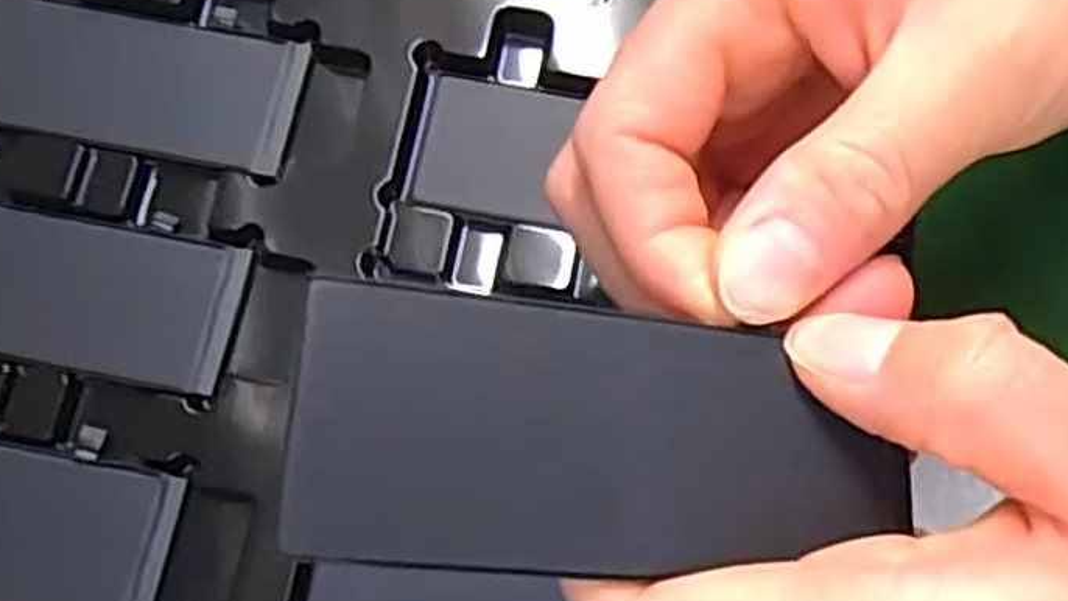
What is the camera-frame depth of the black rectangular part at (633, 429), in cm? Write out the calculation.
Edge pixels: (288, 421), (906, 472)
Physical span parallel to the image plane ≈ 8.8 cm
Span in pixels = √((906 - 288)² + (472 - 421)²) = 620 px
Focal length ≈ 1020 px
Distance from the camera = focal length × physical span / span in pixels = 1020 × 8.8 / 620 = 14.5 cm
